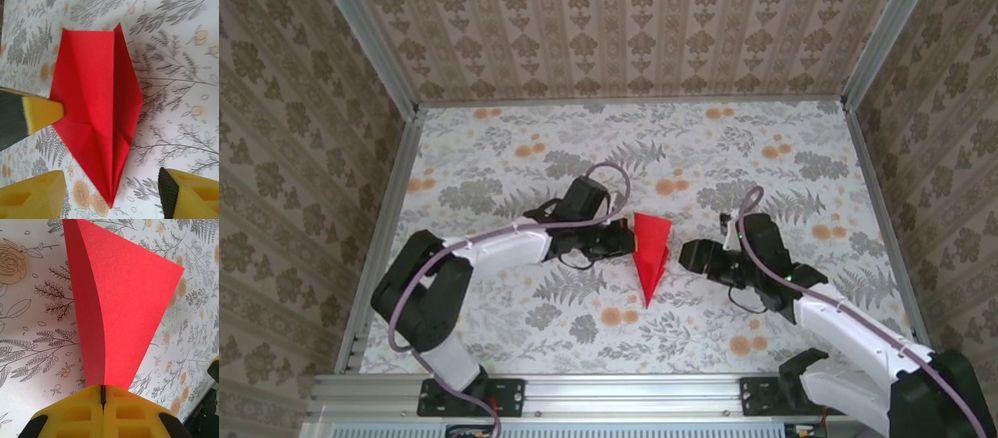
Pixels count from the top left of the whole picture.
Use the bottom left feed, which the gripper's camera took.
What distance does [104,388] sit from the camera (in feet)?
0.279

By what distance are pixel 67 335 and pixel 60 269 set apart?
0.181 ft

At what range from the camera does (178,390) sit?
1.064ft

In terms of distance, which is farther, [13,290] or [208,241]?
[208,241]

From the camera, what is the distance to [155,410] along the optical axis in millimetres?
66

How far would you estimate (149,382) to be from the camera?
0.256m

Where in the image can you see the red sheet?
[120, 305]

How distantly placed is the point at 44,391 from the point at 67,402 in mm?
85

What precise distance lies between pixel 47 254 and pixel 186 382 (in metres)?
0.331

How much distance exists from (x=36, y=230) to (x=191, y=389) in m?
0.382

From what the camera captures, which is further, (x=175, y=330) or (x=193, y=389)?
(x=193, y=389)

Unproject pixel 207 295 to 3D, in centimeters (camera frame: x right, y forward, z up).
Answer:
(20.1, 37.5, 6.8)

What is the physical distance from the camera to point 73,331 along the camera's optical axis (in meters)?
0.159

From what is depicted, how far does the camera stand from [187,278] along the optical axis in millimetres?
305

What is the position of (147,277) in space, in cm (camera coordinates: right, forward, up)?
(2.2, 10.3, 3.0)

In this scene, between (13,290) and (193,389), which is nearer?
(13,290)

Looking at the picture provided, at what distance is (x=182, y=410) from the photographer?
34.7 centimetres

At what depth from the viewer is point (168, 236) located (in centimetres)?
25.1
